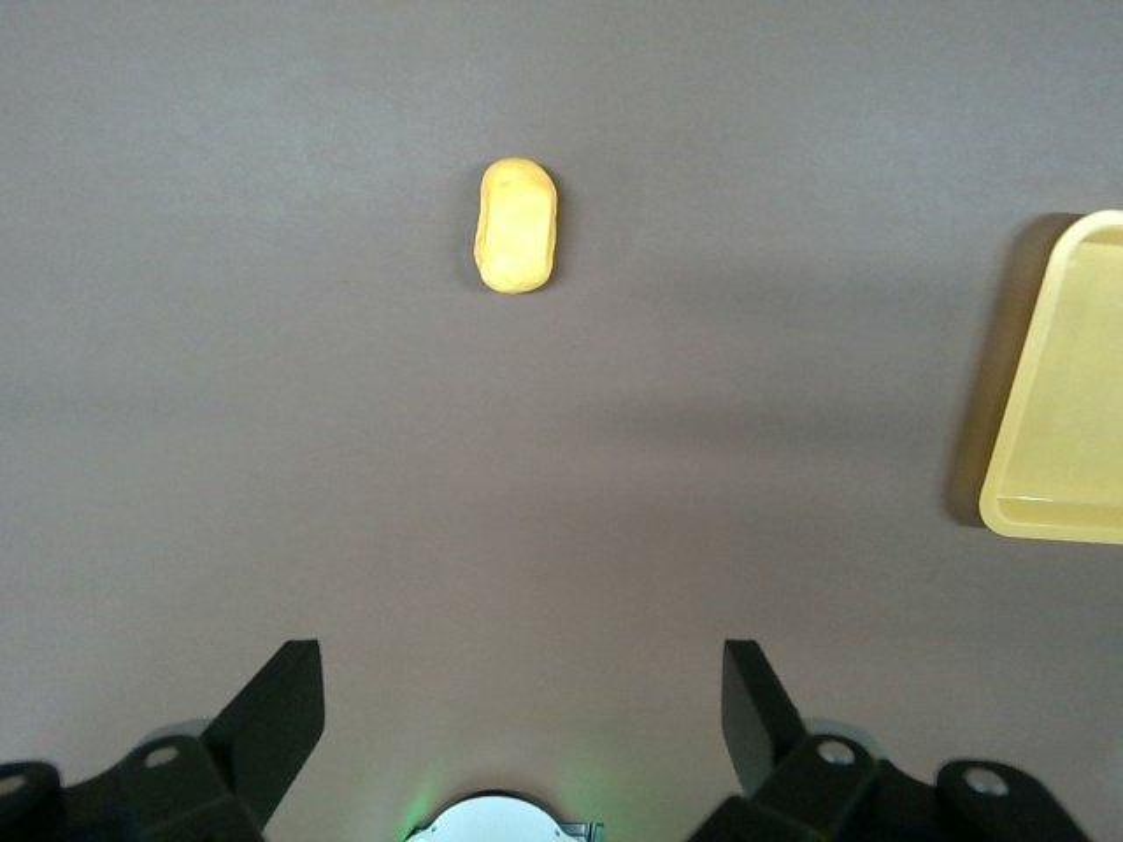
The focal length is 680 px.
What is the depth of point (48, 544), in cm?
58.9
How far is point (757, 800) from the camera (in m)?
0.089
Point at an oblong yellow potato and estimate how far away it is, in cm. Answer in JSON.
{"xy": [516, 232], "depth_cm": 46.4}
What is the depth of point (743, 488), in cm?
57.1
